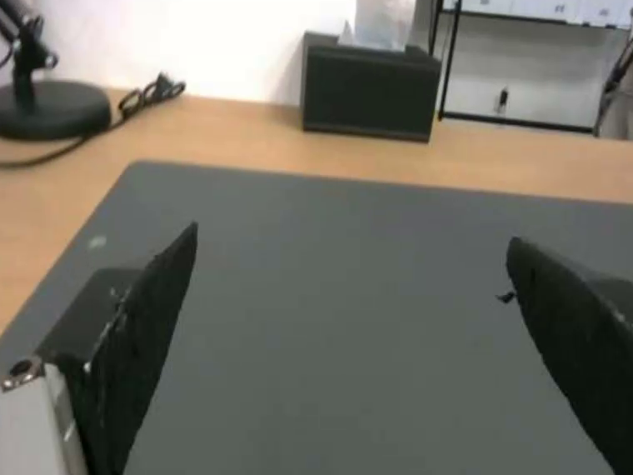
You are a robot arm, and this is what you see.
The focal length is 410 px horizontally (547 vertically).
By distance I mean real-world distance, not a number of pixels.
The Euclidean distance from point (145, 47) to point (91, 7) measures 9.2 centimetres.
The range from the camera to point (226, 409) is 24.4 centimetres.
Point (605, 158) has a depth from the camera of 69.6 centimetres.
Between point (3, 4) and point (91, 7), the object deeper in the scene is point (91, 7).
The camera depth at point (555, 12) is 269.0 centimetres.
The distance from the camera to point (387, 408) is 25.7 centimetres.
